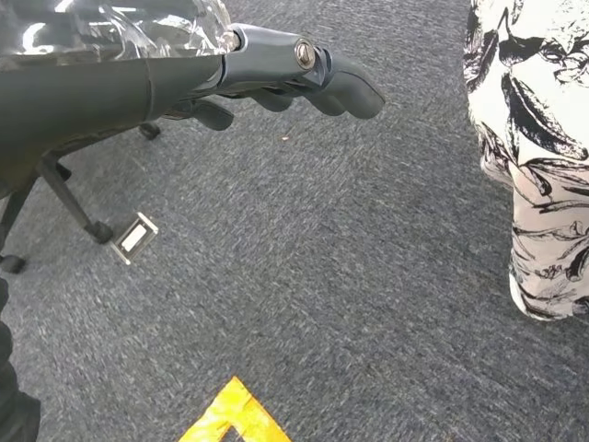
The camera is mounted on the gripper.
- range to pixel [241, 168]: 79.8 cm.
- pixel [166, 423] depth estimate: 67.1 cm.
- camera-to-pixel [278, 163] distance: 77.2 cm.
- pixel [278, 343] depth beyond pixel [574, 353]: 14.4 cm.
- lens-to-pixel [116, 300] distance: 79.2 cm.
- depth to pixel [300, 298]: 66.7 cm.
